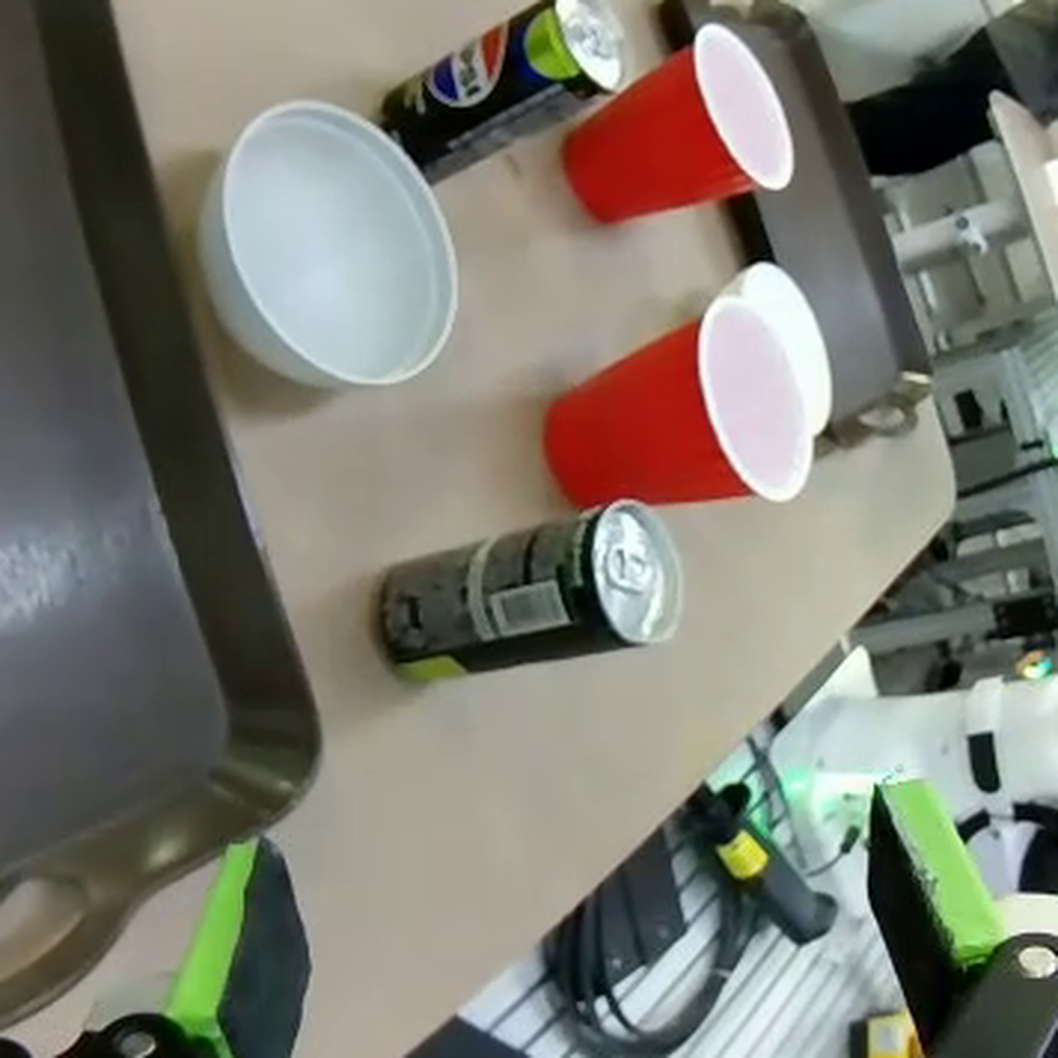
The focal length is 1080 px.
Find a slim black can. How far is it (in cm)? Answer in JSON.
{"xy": [551, 57], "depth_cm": 44.0}
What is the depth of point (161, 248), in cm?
36.5
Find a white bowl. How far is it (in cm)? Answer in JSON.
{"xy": [328, 260], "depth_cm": 45.2}
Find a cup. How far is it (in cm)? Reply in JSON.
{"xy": [696, 132], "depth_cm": 55.6}
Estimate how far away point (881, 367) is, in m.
0.89
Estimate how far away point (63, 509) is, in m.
0.35
